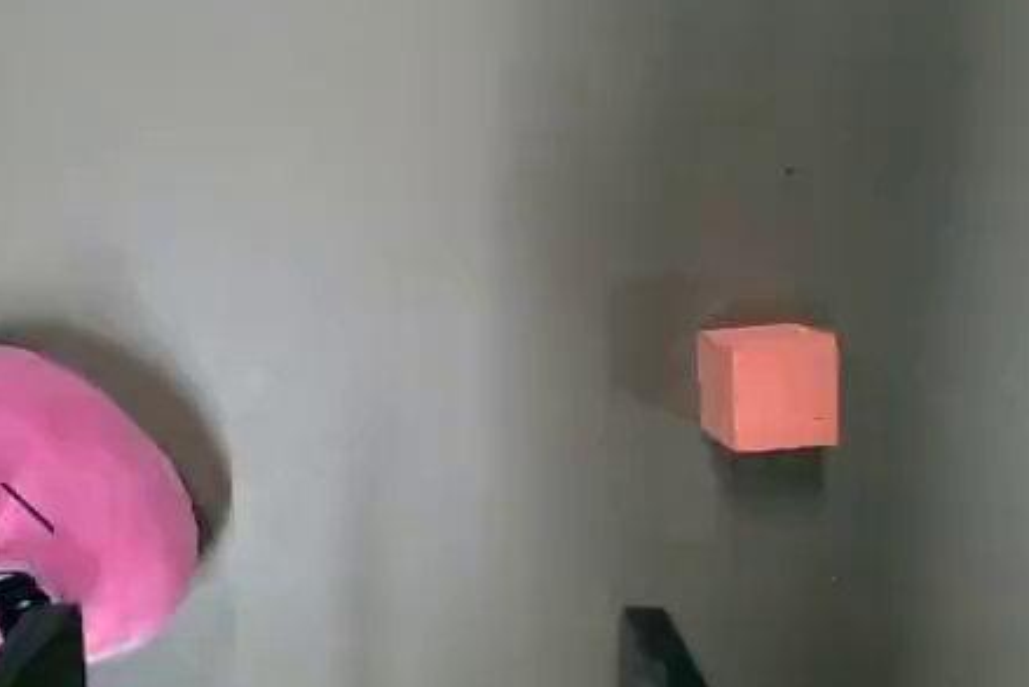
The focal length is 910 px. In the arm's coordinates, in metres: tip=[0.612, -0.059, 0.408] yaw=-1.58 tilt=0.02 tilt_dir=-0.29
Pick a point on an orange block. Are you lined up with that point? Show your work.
Orange block: at (767, 378)
Going straight down, the gripper lands at: (399, 338)
Error right in the picture ~ 0.206 m
Error up in the picture ~ -0.015 m
Picture right, in the arm's axes = (cos(yaw), sin(yaw)) = (cos(-1.58), sin(-1.58)) = (-0.009, -1.000)
Picture up, in the arm's axes = (-sin(yaw), cos(yaw)) = (1.000, -0.009)
Move = error right * picture right + error up * picture up = 0.206 * (-0.009, -1.000) + (-0.015) * (1.000, -0.009) = (-0.017, -0.206) m
New position = tip + move = (0.612, -0.059) + (-0.017, -0.206) = (0.595, -0.265) m
Distance to move = sqrt((-0.017)**2 + (-0.206)**2) = 0.207 m
Lined up (within 0.02 m)? 0.207 >= 0.02, so no
